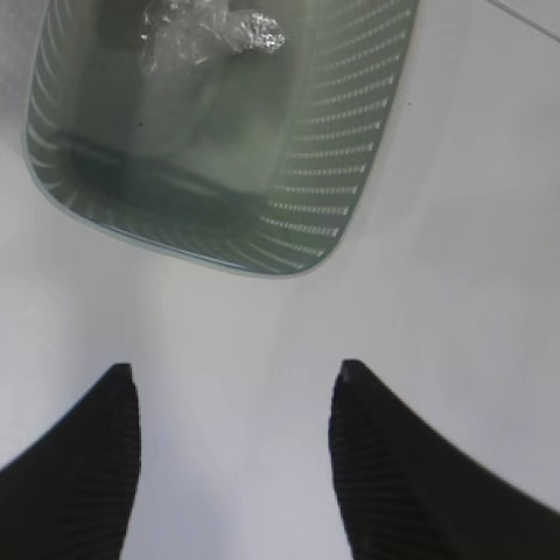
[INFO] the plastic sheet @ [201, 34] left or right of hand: Left.
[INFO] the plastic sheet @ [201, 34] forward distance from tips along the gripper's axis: 22.4 centimeters.
